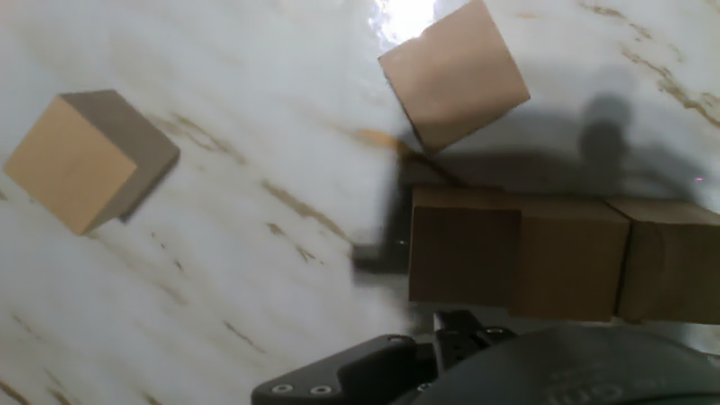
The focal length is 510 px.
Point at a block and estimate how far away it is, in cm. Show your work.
Location: (91, 159)
Endpoints: (46, 206), (133, 109)
Apparent size = √((133 − 46)² + (206 − 109)²) = 130 px
Actual size ≈ 7.9 cm
Depth = focal length × actual size ÷ apparent size = 510 × 7.9 ÷ 130 = 31.0 cm
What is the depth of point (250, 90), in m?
0.33
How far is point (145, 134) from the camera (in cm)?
32.2
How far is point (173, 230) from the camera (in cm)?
35.8
